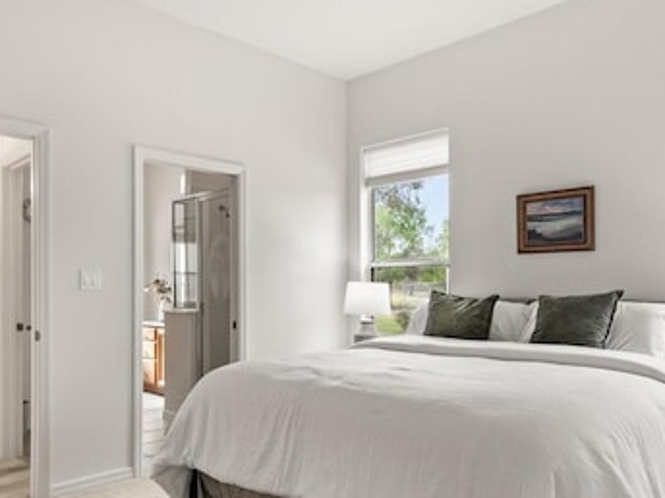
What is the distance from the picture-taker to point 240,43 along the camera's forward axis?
4.52m

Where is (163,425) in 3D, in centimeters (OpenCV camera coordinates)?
(-143, 150, 497)

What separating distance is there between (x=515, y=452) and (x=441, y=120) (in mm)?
3393

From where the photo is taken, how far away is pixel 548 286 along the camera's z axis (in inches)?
153

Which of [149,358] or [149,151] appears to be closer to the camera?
[149,151]

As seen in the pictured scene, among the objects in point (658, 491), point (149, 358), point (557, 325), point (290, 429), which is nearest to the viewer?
point (658, 491)

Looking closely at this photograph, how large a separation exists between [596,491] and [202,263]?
4.01 metres

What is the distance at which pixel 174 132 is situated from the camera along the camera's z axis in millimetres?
4087

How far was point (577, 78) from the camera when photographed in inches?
152

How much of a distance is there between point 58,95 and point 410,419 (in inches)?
112

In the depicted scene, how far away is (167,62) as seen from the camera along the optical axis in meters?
4.07

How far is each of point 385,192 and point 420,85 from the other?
91 centimetres

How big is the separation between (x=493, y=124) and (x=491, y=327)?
1.51m

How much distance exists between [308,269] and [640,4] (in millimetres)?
2890

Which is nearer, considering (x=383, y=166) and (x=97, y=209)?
(x=97, y=209)

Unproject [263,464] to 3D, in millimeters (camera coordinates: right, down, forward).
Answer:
(-272, 862, 2319)

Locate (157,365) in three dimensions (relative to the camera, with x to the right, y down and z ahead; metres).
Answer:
(-1.97, 1.33, 6.68)

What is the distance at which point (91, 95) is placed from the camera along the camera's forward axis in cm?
368

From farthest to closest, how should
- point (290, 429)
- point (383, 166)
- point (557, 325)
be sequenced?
point (383, 166), point (557, 325), point (290, 429)

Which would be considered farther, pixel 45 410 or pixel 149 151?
pixel 149 151

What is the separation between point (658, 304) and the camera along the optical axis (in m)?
3.27

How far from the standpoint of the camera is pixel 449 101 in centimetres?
455

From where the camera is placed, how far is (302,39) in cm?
449
